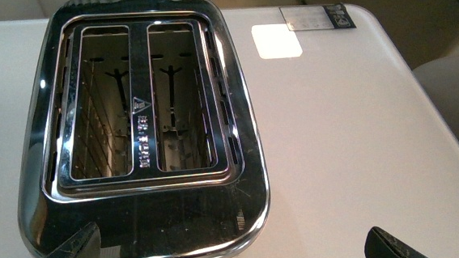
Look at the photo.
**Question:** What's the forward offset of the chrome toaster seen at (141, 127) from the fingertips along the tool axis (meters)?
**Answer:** 0.119

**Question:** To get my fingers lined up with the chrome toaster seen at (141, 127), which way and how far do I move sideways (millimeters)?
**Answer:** left: 50

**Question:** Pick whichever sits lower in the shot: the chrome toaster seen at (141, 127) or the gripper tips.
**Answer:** the gripper tips

